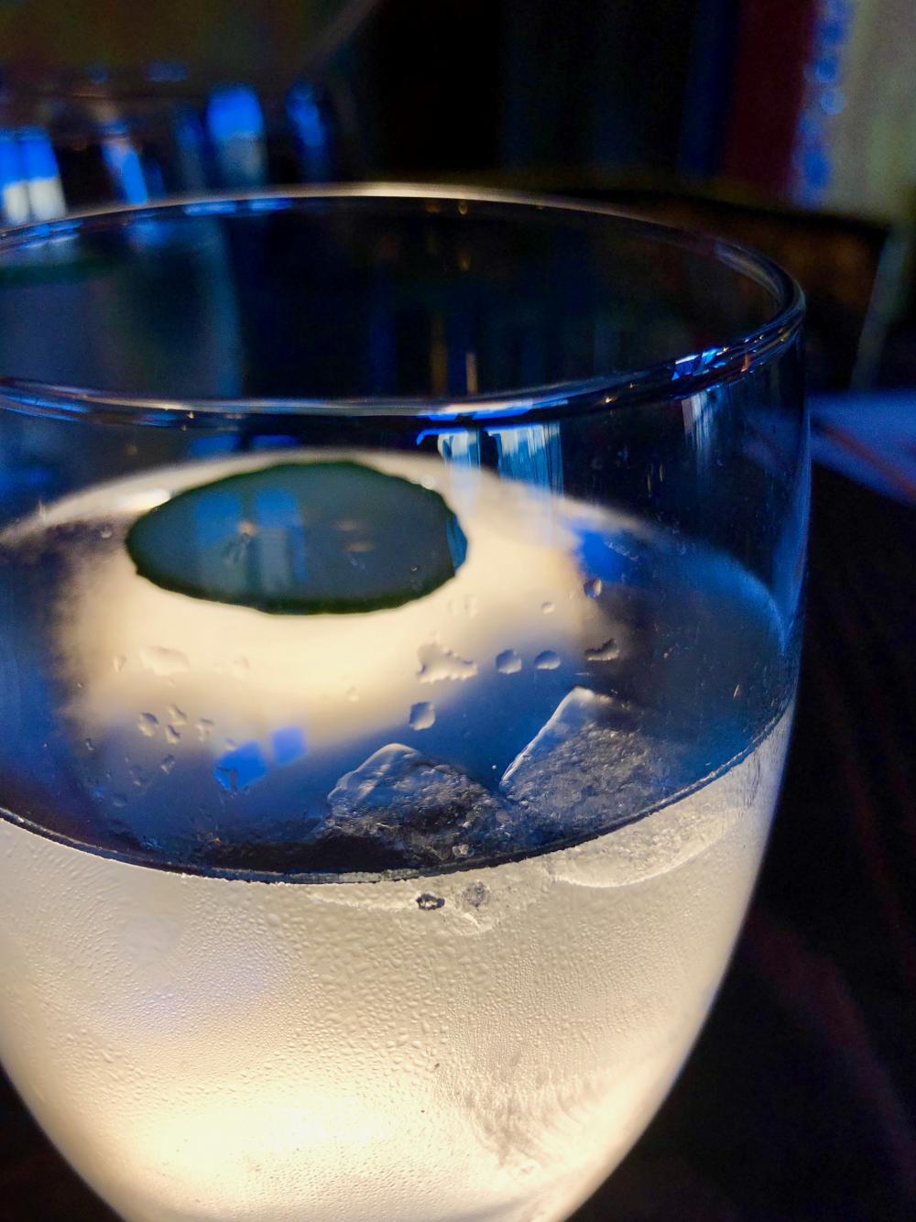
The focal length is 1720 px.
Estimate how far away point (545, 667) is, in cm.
19.9
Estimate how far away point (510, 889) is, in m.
0.17
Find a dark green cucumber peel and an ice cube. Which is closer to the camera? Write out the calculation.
Dark green cucumber peel: pixel (302, 540), depth ≈ 16.9 cm
Ice cube: pixel (410, 814), depth ≈ 19.0 cm
Comparison: 16.9 < 19.0
Closer to the camera: dark green cucumber peel
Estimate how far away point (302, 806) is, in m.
0.19
